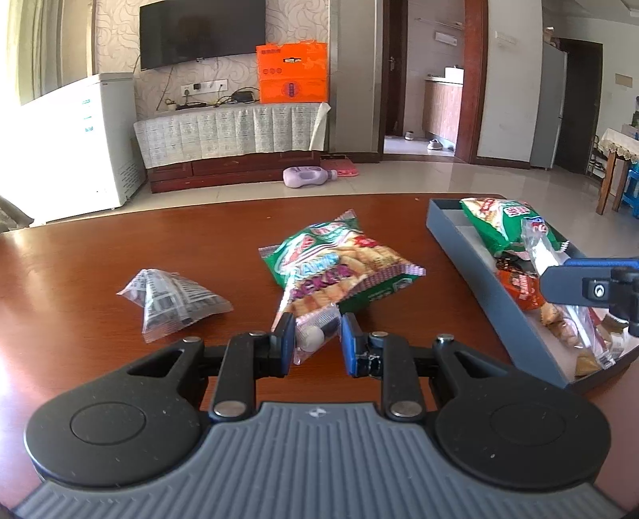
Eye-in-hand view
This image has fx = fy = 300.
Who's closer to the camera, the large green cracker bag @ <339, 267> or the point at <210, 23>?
the large green cracker bag @ <339, 267>

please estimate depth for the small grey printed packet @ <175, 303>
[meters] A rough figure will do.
0.22 m

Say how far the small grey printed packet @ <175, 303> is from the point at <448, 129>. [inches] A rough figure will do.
135 in

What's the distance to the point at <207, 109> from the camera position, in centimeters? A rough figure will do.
162 cm

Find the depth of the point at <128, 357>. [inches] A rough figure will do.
8 in

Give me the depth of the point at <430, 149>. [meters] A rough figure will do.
2.88 m

